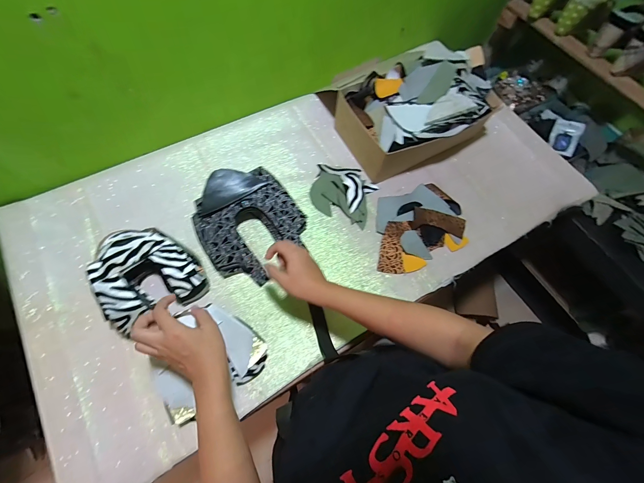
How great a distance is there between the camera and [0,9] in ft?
1.25

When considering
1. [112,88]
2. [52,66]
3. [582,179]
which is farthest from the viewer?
[582,179]

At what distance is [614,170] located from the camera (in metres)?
0.82

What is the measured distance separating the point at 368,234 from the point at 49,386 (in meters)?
0.64

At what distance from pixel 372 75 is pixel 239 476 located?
73.4 centimetres

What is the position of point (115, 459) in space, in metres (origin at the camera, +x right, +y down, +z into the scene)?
(-0.325, 0.344, 0.455)

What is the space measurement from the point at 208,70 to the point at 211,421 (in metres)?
0.65

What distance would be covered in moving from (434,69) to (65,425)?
939 mm

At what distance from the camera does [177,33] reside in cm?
54.2

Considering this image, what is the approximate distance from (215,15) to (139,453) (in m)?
0.80

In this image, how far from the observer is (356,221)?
640 mm

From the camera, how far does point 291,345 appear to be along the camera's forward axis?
537 millimetres

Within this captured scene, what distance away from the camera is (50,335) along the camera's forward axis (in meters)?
0.51

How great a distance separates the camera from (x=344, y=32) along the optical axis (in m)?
0.70

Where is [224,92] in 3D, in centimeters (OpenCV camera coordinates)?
(-22.5, -34.5, 66.6)

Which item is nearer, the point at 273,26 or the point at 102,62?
the point at 102,62

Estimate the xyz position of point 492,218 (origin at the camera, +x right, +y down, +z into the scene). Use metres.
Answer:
(0.394, -0.054, 0.670)

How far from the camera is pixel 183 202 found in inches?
24.93

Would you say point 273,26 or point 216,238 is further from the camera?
point 273,26

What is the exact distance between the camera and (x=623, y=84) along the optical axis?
0.66m

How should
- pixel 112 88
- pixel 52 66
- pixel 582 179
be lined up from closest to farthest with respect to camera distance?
pixel 52 66 < pixel 112 88 < pixel 582 179

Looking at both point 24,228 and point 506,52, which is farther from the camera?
point 506,52

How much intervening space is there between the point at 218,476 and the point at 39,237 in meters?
0.59
